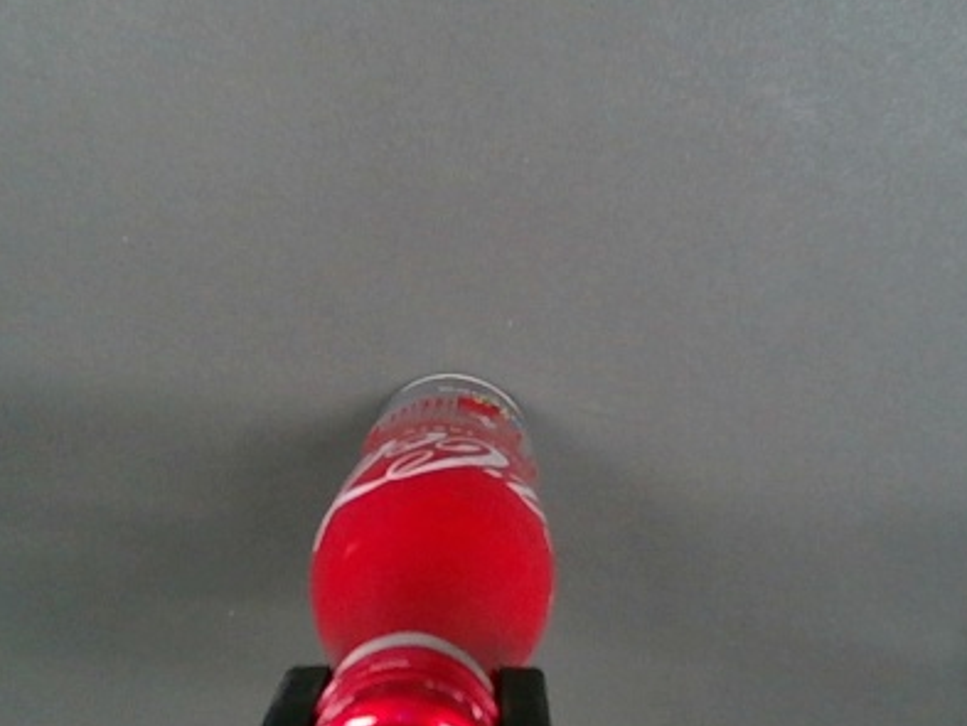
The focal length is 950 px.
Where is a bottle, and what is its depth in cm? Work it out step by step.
Location: (431, 547)
Endpoints: (319, 623), (543, 629)
Span in pixels = sqrt((543 - 319)^2 + (629 - 623)^2) = 224 px
True span: about 4.2 cm
Distance = focal length * true span / span in pixels = 950 * 4.2 / 224 = 17.8 cm
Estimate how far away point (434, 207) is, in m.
0.296
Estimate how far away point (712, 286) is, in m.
0.300
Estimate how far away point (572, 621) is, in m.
0.320
